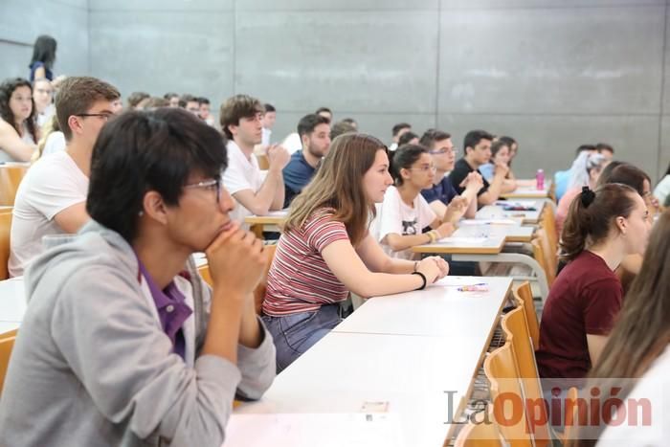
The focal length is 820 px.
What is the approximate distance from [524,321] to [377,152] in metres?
1.07

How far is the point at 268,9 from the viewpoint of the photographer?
1118 centimetres

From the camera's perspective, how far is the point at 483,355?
7.38ft

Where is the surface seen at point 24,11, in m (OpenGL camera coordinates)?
(-3.72, 2.53, -9.76)

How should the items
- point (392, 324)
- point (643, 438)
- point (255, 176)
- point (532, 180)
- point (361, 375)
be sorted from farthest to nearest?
point (532, 180) > point (255, 176) > point (392, 324) > point (361, 375) > point (643, 438)

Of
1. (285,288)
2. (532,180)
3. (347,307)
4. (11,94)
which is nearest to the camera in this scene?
(285,288)

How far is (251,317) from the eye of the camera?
5.32 feet

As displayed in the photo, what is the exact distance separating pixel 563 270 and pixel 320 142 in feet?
12.5

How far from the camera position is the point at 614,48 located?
10.4 m

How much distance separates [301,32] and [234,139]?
19.3 feet

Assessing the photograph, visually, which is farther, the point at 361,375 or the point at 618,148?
the point at 618,148

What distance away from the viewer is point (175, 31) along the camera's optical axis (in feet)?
37.5

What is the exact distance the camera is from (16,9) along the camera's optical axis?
962 cm

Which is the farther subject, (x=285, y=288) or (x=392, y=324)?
(x=285, y=288)

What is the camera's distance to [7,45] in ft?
31.0

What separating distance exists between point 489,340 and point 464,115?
8723 millimetres

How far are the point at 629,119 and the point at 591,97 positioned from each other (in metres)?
0.56

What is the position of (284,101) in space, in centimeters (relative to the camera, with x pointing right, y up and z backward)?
(-69, 168, -1127)

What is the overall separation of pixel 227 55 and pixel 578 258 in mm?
9237

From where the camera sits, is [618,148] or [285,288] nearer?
[285,288]

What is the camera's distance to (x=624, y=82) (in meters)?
10.4

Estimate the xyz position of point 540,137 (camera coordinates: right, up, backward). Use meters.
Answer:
(2.71, 1.14, -10.75)

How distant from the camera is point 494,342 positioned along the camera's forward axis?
3.12 metres
